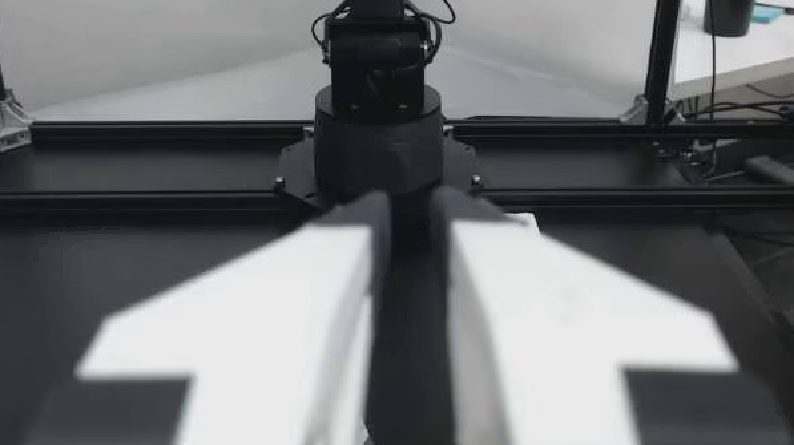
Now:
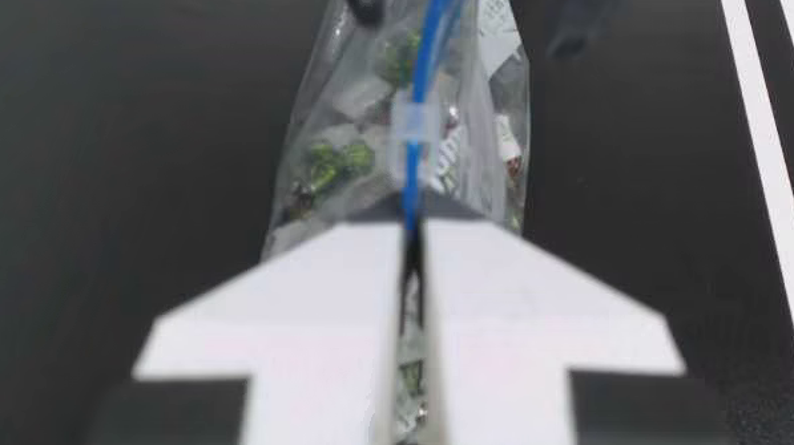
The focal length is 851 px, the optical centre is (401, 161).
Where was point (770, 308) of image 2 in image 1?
out of view
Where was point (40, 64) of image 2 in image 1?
out of view
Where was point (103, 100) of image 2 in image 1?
out of view
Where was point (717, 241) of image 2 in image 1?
out of view
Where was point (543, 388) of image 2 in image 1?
on the gripper
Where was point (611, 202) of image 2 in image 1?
out of view
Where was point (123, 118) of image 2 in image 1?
out of view
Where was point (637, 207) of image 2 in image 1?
out of view
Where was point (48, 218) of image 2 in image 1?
out of view
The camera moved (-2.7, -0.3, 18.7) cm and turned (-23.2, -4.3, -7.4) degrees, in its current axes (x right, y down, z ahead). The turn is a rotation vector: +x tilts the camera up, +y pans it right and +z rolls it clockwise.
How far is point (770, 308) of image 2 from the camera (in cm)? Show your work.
Same point in image 1: out of view, so can't triangulate
Depth by eye ≈ 28.6 cm
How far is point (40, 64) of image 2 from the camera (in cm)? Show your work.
Same point in image 1: out of view, so can't triangulate
Depth by eye ≈ 33.5 cm
